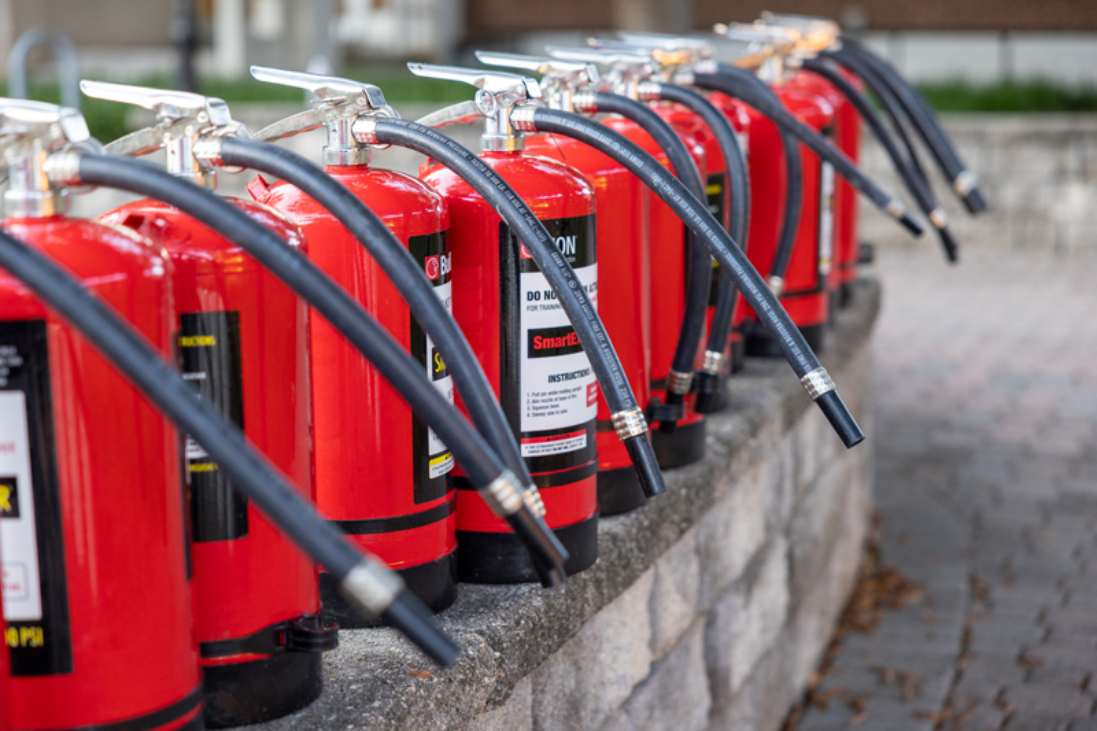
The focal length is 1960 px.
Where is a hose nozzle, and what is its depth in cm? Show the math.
Position in the image: (833, 406)
Edge pixels: (811, 372), (857, 443)
Apparent span = sqrt((857 - 811)^2 + (443 - 372)^2) = 85 px
True span: about 7.3 cm
Depth = focal length * true span / apparent span = 1960 * 7.3 / 85 = 168.3 cm
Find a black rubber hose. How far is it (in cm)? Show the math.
Position in the image: (329, 310)
Edge pixels: (87, 154), (564, 553)
Apparent span = sqrt((564 - 87)^2 + (553 - 154)^2) = 622 px
True span: about 42.4 cm
Depth = focal length * true span / apparent span = 1960 * 42.4 / 622 = 133.6 cm
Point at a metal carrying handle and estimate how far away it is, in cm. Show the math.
Position in the image: (162, 102)
Edge pixels: (80, 85), (231, 114)
Apparent span = sqrt((231 - 80)^2 + (114 - 85)^2) = 154 px
True span: about 11.8 cm
Depth = focal length * true span / apparent span = 1960 * 11.8 / 154 = 150.2 cm
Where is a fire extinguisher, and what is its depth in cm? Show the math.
Position in the image: (262, 405)
Edge pixels: (185, 98), (273, 717)
Apparent span = sqrt((273 - 185)^2 + (717 - 98)^2) = 625 px
True span: about 48.2 cm
Depth = focal length * true span / apparent span = 1960 * 48.2 / 625 = 151.2 cm
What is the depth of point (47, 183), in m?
1.405
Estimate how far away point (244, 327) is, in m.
1.481
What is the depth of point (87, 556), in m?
1.376
